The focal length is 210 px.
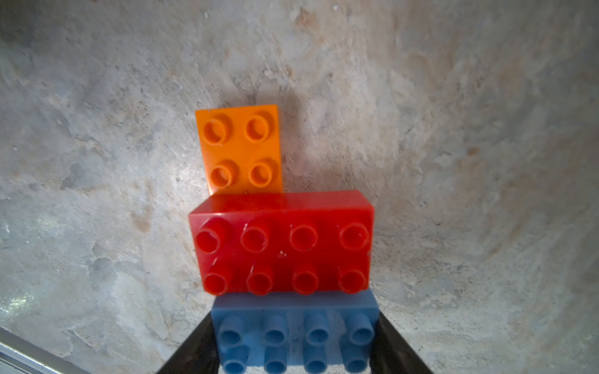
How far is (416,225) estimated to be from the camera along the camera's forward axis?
111mm

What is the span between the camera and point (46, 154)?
109 mm

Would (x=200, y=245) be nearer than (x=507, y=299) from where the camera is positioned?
Yes

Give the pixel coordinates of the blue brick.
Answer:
[294, 337]

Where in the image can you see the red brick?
(281, 246)

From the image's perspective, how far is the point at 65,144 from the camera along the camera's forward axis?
0.11 m

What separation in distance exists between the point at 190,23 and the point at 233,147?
0.182 feet

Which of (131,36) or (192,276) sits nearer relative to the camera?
(131,36)

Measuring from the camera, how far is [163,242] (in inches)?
4.77

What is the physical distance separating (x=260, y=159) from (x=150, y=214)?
0.08m

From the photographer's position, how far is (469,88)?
0.09m

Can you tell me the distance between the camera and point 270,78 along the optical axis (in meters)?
0.09

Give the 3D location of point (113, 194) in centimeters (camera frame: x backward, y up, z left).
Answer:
(-11.4, 0.1, 9.7)

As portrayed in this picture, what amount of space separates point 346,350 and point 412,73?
0.11 m

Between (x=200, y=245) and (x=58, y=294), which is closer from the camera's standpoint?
(x=200, y=245)

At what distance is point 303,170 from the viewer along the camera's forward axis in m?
0.10

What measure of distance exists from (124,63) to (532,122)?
7.33 inches

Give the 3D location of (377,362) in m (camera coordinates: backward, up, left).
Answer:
(-0.081, -0.059, -0.033)

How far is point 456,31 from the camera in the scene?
0.282 feet
